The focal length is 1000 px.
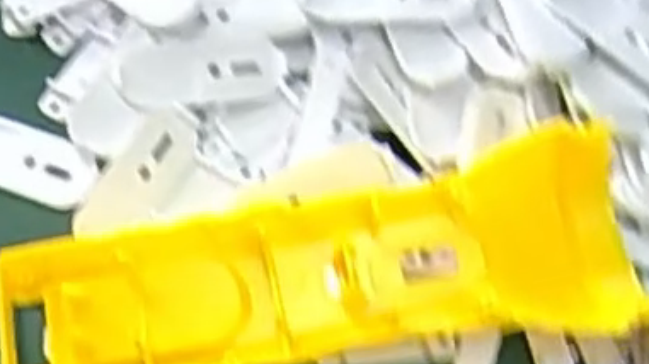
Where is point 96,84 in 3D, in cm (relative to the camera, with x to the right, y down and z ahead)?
(-6.6, -2.9, 28.7)

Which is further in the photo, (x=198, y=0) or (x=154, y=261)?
(x=198, y=0)

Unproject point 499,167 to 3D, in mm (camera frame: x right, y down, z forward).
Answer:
(43, -4, 261)

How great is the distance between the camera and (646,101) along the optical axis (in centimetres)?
28.0

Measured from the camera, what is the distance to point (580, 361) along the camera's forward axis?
270mm

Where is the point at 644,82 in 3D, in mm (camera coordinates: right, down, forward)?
(84, -26, 281)

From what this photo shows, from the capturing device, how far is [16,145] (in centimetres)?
28.6

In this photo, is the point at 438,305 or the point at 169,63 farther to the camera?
the point at 169,63

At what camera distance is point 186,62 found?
285mm

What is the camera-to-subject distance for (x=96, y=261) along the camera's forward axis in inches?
10.24

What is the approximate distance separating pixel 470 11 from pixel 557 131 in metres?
0.051

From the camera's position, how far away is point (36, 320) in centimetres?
27.2

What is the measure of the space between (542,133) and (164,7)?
0.113 m

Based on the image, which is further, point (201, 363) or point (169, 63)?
point (169, 63)

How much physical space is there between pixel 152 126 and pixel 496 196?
9.6 centimetres

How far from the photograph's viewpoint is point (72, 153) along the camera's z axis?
28.1cm

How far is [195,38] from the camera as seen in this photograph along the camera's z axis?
290 millimetres

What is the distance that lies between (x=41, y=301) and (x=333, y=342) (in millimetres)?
81

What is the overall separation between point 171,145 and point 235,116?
0.021m

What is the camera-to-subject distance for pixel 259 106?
292mm

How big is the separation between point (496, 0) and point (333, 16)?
0.045 m
